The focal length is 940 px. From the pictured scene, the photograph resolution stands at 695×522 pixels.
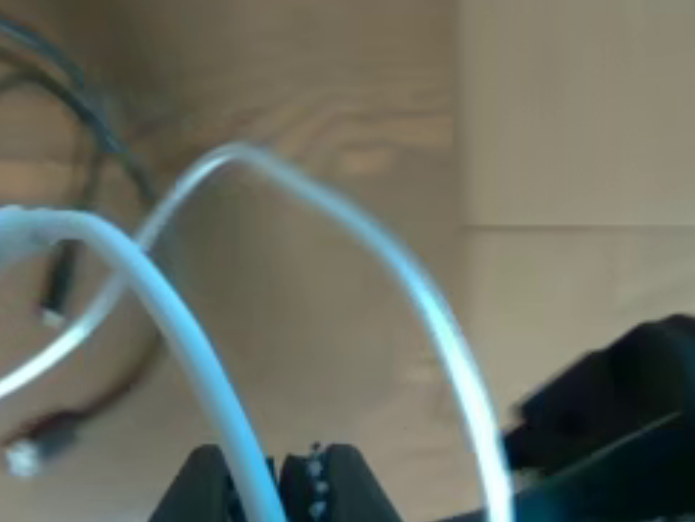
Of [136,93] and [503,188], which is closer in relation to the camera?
[136,93]

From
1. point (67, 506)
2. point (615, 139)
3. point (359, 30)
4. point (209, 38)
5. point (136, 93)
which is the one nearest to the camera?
point (67, 506)

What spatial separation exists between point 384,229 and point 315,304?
0.12 m

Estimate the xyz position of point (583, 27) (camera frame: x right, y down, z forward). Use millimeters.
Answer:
(212, -212, 847)

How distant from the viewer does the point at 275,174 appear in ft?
1.98

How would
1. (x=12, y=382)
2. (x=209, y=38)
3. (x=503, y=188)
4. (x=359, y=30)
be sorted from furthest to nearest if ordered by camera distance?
(x=503, y=188) > (x=359, y=30) > (x=209, y=38) > (x=12, y=382)

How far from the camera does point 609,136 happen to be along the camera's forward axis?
85.1 cm

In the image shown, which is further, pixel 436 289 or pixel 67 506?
pixel 436 289

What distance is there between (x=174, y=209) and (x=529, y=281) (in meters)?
0.48

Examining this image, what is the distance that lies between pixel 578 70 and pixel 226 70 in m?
0.42

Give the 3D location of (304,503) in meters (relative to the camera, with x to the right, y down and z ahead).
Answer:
(-0.004, 0.021, 0.084)

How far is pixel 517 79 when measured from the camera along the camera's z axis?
882mm

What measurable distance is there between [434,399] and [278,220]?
316 millimetres

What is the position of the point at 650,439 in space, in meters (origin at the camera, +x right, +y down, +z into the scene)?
(0.051, 0.030, 0.169)

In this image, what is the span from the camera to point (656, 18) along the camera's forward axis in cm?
81.8

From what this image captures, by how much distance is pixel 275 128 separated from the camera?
0.60 m

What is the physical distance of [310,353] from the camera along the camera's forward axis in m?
0.65

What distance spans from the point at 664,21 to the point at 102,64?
0.55 meters

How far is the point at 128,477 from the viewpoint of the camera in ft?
1.57

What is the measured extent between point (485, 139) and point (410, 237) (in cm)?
16.0

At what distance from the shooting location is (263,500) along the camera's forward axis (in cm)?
8.3

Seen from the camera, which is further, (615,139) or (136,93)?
(615,139)

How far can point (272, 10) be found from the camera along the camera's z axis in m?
0.59
